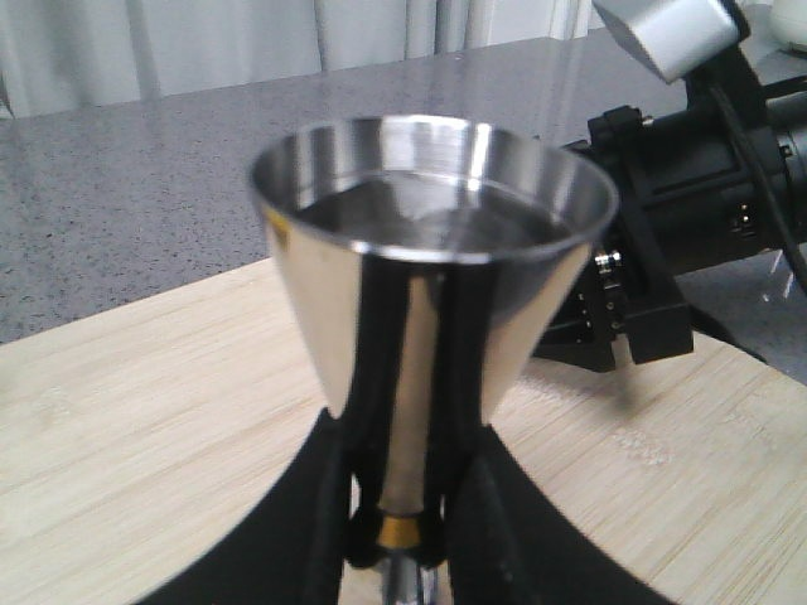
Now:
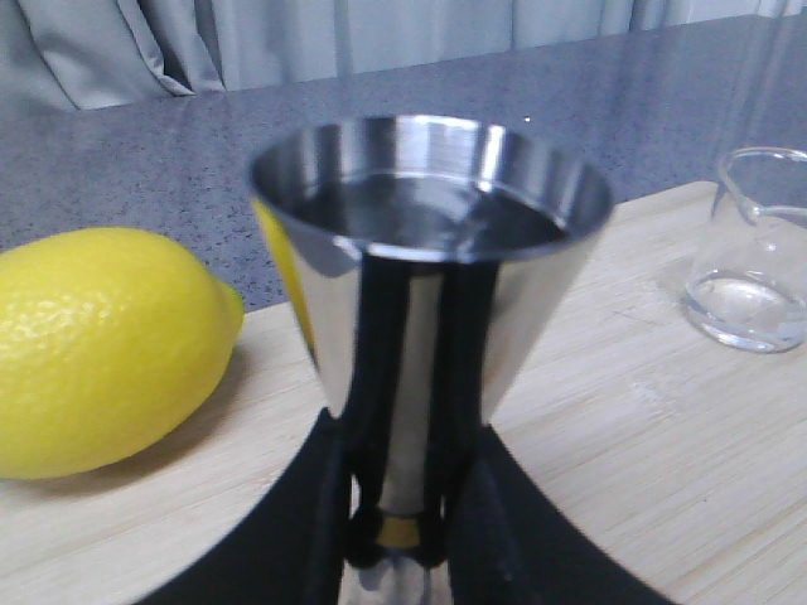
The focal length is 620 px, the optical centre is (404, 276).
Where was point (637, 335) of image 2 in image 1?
hidden
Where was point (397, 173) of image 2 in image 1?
moved
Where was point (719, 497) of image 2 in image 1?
hidden
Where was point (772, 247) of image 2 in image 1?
hidden
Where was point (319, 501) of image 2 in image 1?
on the gripper
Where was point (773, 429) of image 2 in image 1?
hidden
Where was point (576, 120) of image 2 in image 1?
hidden
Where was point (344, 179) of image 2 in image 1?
moved
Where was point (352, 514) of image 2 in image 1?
on the gripper
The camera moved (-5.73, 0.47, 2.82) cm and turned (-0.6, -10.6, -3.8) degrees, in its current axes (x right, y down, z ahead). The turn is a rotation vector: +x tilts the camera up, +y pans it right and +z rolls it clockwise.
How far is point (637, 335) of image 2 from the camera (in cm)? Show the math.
Same point in image 1: hidden, so can't triangulate
Estimated depth ≈ 23.8 cm
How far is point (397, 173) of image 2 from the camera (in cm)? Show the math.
Same point in image 1: it moved, so can't triangulate
Estimated depth ≈ 10.1 cm
